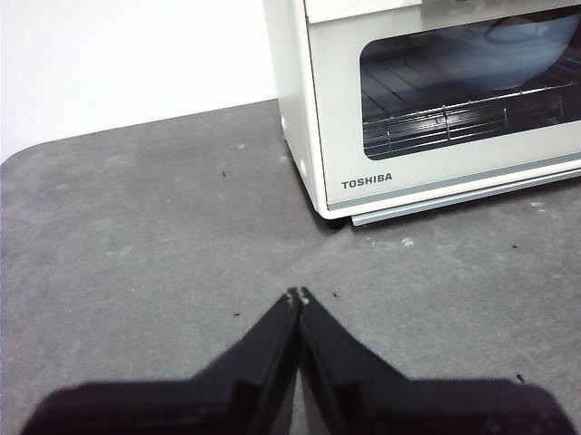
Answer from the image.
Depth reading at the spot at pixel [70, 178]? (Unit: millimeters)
544 mm
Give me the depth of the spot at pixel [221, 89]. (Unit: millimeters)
700 mm
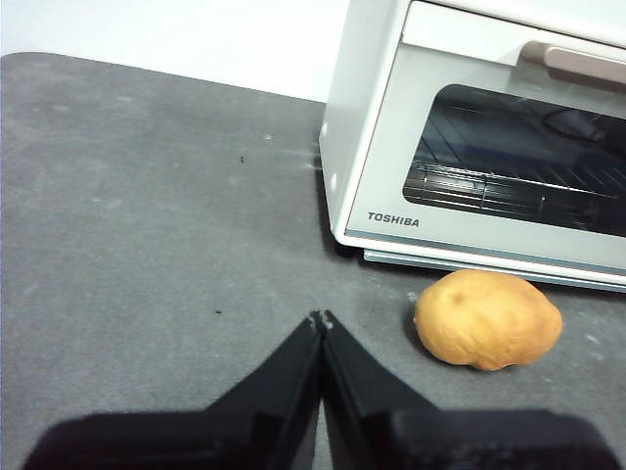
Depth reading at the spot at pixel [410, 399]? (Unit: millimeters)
81 mm
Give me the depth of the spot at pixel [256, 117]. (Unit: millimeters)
608 mm
